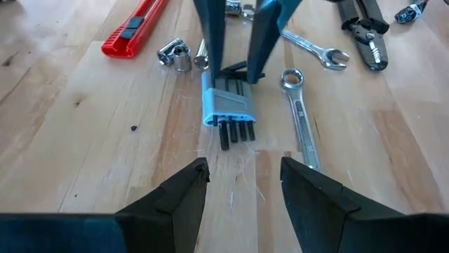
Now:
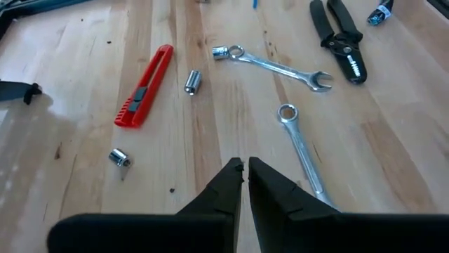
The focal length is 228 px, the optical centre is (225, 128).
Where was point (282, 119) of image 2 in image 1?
[284, 83]
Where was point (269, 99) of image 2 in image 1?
[274, 63]
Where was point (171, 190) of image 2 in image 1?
[133, 128]
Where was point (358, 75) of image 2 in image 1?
[377, 62]
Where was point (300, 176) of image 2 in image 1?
[293, 146]
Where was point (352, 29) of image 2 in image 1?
[378, 18]
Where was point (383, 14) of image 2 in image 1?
[414, 12]
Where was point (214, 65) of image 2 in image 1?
hidden
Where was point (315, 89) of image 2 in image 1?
[327, 65]
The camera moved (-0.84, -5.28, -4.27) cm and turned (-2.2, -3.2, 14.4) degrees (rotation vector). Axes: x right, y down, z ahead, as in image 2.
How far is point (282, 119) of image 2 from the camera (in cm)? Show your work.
In image 1: (284, 83)
Lens distortion: small
With the camera's turn undone = (284, 83) rotated by (2.2, 3.2, -14.4) degrees = (284, 58)
Shift in y = 58 - 119 = -61 px
Pixels from centre = 58 - 128 = -70 px
Depth = (focal length * move down - pixels from centre * move ahead) / shift = (228 * (-5.28) - (-70) * (-4.27)) / (-61) = (-1203.84 - 298.9) / (-61) = -1502.74 / (-61) = 24.6 cm
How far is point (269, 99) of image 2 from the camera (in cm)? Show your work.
In image 1: (274, 63)
Lens distortion: small
With the camera's turn undone = (274, 63) rotated by (2.2, 3.2, -14.4) degrees = (269, 41)
Shift in y = 41 - 99 = -58 px
Pixels from centre = 41 - 128 = -87 px
Depth = (focal length * move down - pixels from centre * move ahead) / shift = (228 * (-5.28) - (-87) * (-4.27)) / (-58) = (-1203.84 - 371.49) / (-58) = -1575.33 / (-58) = 27.2 cm
